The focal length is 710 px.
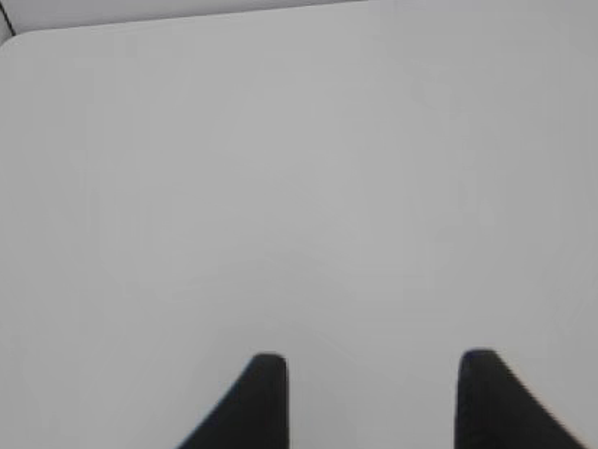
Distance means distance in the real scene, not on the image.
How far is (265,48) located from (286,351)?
347 mm

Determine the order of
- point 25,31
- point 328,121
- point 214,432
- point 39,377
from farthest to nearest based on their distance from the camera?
1. point 25,31
2. point 328,121
3. point 39,377
4. point 214,432

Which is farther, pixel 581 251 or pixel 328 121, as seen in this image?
pixel 328 121

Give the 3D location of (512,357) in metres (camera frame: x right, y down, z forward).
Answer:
(0.123, 0.077, 0.406)

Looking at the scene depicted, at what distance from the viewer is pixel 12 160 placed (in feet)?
1.94

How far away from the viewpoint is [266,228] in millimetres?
503

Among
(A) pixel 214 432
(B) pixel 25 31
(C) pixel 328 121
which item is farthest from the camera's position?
(B) pixel 25 31

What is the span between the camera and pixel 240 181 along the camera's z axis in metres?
0.54

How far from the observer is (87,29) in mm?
735

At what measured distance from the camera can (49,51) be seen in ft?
2.33

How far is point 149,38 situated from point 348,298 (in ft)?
1.28

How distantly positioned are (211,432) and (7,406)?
0.38m

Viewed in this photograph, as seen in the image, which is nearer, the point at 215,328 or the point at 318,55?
the point at 215,328

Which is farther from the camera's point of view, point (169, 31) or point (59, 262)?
point (169, 31)

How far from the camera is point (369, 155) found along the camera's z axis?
547 millimetres

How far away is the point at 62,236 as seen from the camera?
52.2cm

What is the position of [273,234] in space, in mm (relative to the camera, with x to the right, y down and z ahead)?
(-17, 7, 498)

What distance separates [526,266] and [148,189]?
0.28m

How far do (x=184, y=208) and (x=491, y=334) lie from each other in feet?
0.78

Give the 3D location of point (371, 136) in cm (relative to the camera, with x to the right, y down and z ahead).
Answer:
(5.8, -7.1, 56.3)

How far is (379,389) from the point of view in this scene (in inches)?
15.85

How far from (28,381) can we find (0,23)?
43.7 centimetres

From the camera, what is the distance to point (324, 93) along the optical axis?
2.011ft
